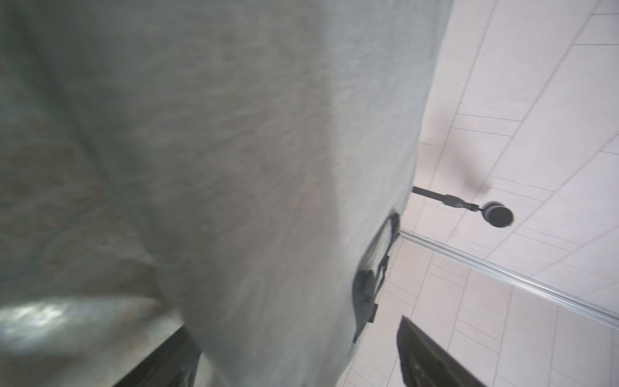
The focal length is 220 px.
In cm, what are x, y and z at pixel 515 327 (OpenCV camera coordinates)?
(71.4, 40.0, 72.2)

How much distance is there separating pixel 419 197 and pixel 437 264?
0.994 feet

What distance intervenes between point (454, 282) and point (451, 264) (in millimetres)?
68

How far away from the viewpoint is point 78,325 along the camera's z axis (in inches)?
2.77

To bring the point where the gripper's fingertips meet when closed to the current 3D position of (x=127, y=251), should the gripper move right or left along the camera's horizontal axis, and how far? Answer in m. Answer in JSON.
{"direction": "left", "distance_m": 0.061}

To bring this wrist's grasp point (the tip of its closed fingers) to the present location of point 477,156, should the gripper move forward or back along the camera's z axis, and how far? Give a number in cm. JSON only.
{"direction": "forward", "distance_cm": 45.6}

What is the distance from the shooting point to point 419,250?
2.992ft

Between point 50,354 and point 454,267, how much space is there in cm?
105.8

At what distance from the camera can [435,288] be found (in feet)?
2.72

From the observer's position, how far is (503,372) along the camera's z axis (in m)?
0.67

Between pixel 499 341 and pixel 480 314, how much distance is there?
82 mm

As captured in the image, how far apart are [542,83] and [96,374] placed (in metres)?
0.65

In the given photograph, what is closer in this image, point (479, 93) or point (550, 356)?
point (479, 93)

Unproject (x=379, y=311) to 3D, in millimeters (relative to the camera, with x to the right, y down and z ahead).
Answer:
(296, 401, 830)

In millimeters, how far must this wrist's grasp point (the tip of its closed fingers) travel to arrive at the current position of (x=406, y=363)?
43

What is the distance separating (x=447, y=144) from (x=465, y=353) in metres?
0.65

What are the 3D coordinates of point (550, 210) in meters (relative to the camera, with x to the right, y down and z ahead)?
(0.633, 0.024, 0.550)

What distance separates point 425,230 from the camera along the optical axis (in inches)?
34.81

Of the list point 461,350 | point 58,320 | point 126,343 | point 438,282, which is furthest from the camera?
point 438,282

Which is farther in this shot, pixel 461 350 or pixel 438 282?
pixel 438 282

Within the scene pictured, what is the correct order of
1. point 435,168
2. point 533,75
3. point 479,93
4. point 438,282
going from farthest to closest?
point 438,282 → point 435,168 → point 479,93 → point 533,75

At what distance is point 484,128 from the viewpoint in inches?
19.42

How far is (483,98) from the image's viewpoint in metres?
0.45

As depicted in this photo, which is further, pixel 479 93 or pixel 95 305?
pixel 479 93

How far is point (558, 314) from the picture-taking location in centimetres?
71.7

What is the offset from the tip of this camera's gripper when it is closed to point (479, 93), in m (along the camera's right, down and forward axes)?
(0.370, -0.259, 0.354)

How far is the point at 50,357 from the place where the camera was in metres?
0.07
